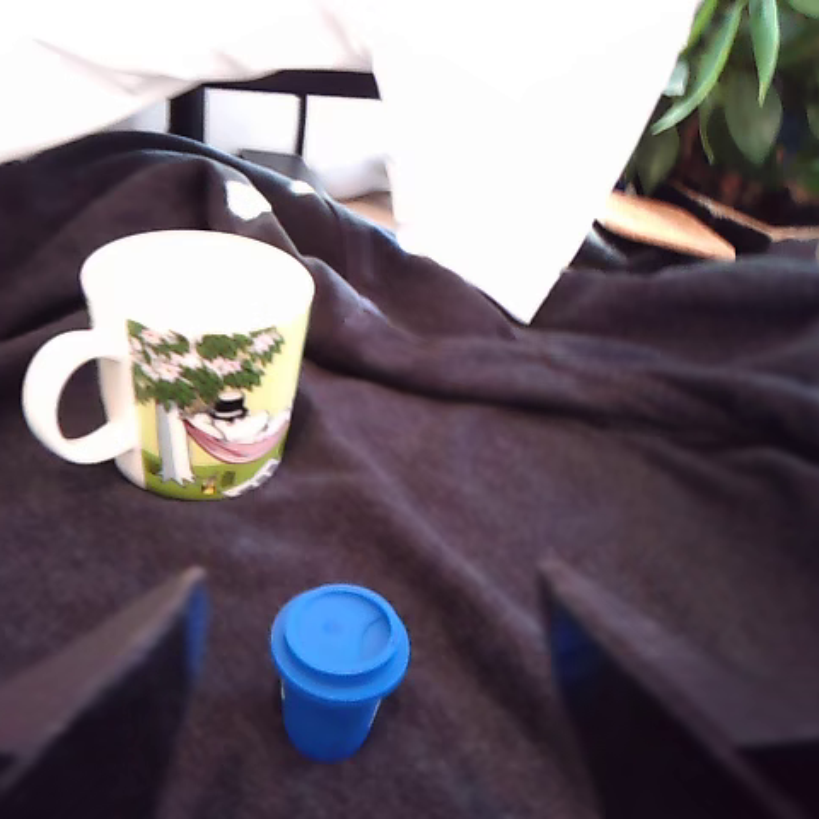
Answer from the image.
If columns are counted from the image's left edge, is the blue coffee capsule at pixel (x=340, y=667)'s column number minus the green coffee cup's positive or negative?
positive
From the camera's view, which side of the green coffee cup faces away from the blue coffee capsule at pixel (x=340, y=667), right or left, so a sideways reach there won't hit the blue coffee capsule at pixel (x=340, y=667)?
left
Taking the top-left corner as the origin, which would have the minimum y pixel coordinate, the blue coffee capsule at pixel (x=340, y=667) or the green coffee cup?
the green coffee cup
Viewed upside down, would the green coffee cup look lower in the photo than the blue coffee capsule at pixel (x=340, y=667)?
yes
